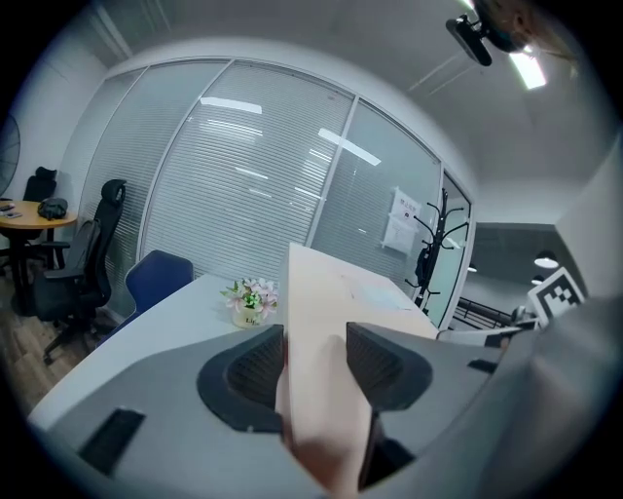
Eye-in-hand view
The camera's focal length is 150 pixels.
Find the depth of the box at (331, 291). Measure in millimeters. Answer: 152 mm
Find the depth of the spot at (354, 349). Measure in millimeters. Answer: 98 mm
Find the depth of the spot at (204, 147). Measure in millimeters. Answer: 662 mm
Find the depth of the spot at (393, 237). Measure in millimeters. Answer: 1015 mm
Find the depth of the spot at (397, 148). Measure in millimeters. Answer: 974 mm
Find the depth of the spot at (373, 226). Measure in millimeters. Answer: 979 mm
